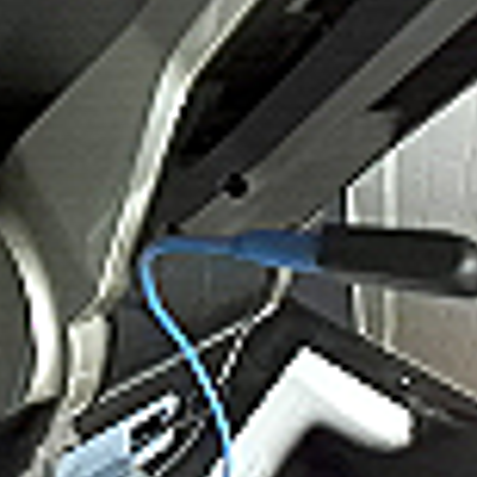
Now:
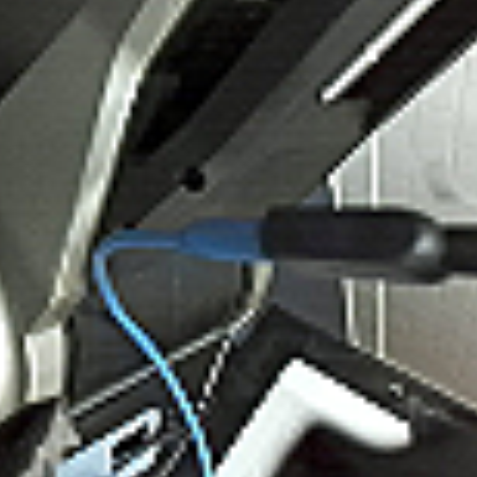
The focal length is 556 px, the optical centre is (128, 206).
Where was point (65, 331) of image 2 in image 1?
[105, 320]
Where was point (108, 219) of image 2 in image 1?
[151, 223]
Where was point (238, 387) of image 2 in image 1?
[249, 374]
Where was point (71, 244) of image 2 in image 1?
[116, 243]
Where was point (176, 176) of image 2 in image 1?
[219, 182]
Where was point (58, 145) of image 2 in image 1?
[105, 150]
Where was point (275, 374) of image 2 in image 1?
[285, 362]
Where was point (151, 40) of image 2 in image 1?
[203, 51]
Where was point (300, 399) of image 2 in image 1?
[307, 387]
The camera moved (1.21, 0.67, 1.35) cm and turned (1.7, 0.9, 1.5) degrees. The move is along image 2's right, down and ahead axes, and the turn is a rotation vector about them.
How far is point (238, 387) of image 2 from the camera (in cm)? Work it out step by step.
In image 1: (249, 374)
Lens distortion: small
Corrected for the turn = (249, 374) rotated by (-1.7, -0.9, -1.5) degrees = (246, 388)
Disparity in x = 246 - 238 = 8 px, too small to triangulate
Estimated depth ≈ 97.3 cm
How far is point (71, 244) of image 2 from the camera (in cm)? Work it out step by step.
In image 1: (116, 243)
Lens distortion: small
Corrected for the turn = (116, 243) rotated by (-1.7, -0.9, -1.5) degrees = (108, 260)
Disparity in x = 108 - 71 = 37 px
Pixels from centre = 108 - 128 = -20 px
Depth = (focal length · move right - pixels from centre · move ahead) / disparity = (556 · 1.21 - (-20) · 1.35) / 37 = (672.76 - (-27)) / 37 = 699.76 / 37 = 18.9 cm
